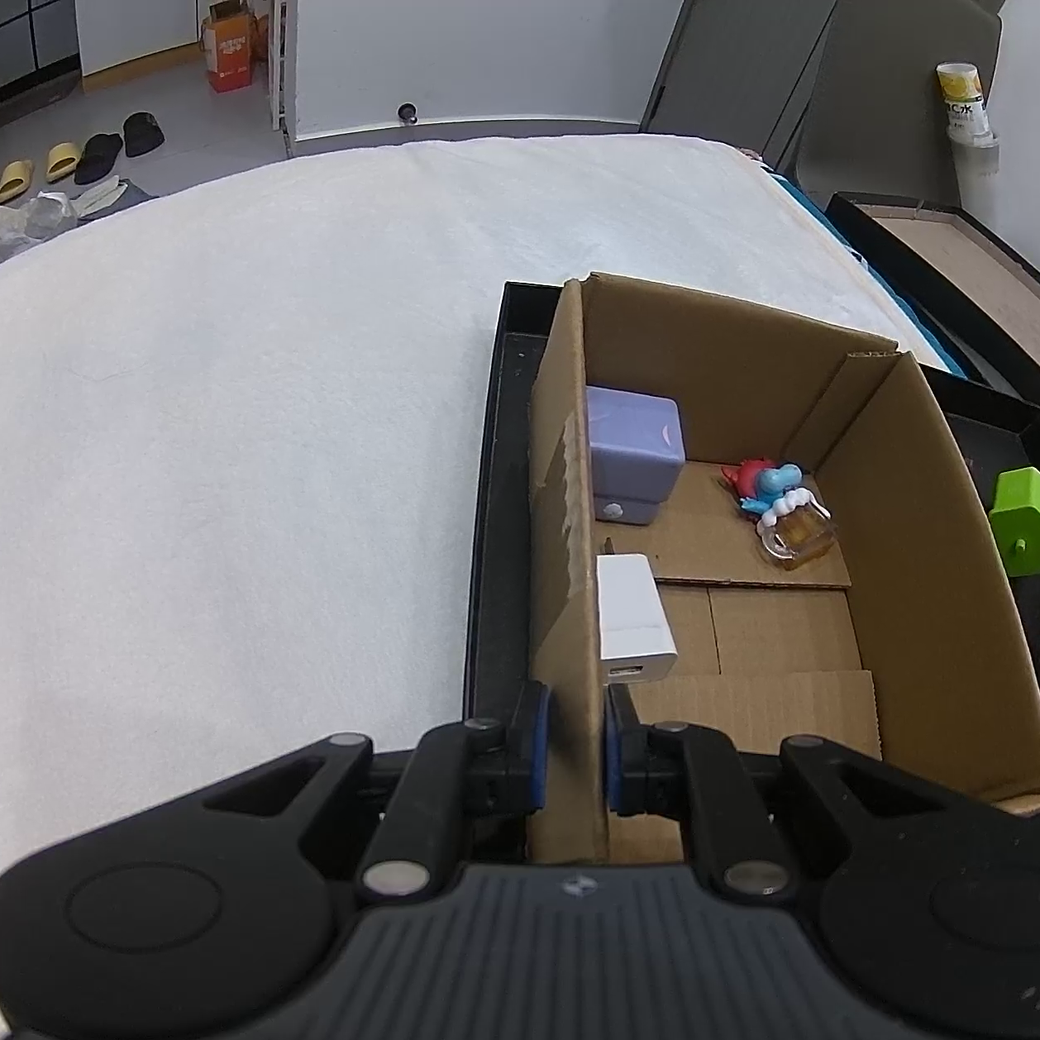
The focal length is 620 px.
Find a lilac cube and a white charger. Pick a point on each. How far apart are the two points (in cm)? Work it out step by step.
Lilac cube: at (636, 446), depth ≈ 23.7 cm
White charger: at (636, 632), depth ≈ 22.0 cm
Difference in the image plane ≈ 7.0 cm
Depth difference = 23.7 − 22.0 = 1.7 cm
Total distance = √(difference in the image plane² + depth difference²) = √(7.0² + 1.7²) = 7.2 cm
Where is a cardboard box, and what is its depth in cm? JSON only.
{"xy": [889, 647], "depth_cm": 24.5}
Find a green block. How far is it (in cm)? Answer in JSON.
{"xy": [1027, 505], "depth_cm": 29.2}
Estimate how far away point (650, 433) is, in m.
0.242
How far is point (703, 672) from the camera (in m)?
0.247
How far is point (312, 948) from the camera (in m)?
0.046
